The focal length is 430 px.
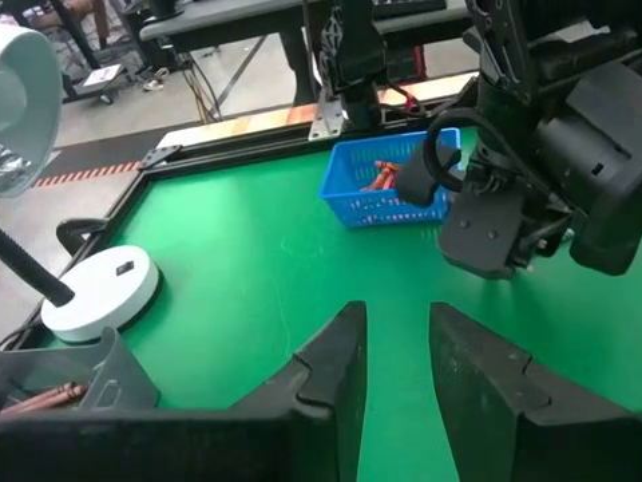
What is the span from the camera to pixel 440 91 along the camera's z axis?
0.682 m

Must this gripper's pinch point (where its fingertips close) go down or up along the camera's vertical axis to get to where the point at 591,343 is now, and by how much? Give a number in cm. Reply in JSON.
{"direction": "down", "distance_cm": 6.0}

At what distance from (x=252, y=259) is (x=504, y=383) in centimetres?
46.5

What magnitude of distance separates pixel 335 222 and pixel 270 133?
270mm

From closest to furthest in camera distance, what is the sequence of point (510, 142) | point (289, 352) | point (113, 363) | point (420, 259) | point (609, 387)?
point (510, 142) < point (609, 387) < point (113, 363) < point (289, 352) < point (420, 259)

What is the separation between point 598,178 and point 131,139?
3.599 meters

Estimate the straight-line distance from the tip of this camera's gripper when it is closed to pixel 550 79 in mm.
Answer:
162

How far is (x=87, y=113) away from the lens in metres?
4.073

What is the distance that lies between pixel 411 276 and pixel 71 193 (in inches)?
120.64

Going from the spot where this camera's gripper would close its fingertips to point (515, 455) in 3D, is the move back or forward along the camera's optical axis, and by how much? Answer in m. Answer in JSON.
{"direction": "back", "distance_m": 0.051}

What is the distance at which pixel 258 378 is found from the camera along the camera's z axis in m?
0.387

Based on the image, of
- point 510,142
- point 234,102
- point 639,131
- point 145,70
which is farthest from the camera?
point 145,70

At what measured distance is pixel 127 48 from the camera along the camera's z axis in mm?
4438

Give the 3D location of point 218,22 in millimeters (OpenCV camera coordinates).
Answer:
(-209, -450, 914)

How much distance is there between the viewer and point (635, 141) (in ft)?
0.580

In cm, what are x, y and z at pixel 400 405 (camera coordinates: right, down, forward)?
(6.2, 12.7, 32.9)

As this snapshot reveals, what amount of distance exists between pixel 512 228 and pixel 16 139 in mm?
388

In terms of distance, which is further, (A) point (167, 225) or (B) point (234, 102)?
(B) point (234, 102)

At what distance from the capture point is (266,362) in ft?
1.302

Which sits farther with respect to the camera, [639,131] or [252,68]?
[252,68]

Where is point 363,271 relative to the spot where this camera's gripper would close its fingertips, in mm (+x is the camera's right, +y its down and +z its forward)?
(24, 11, 340)

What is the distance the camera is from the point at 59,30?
13.453 ft

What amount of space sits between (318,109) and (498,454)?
2.304 feet

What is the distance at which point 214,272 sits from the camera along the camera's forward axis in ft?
1.689

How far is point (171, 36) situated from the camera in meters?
0.960

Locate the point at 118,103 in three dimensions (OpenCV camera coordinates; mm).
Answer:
(-1806, -1228, 4048)

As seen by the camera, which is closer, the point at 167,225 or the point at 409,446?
the point at 409,446
